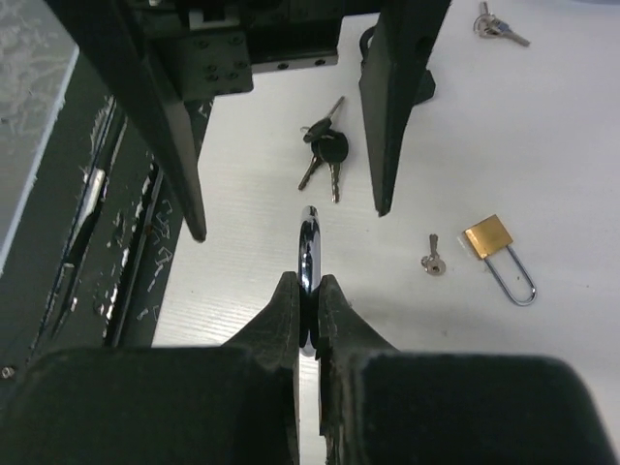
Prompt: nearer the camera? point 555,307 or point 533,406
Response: point 533,406

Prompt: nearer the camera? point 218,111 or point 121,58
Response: point 121,58

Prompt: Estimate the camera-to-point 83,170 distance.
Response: 0.366 m

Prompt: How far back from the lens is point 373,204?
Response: 0.327 m

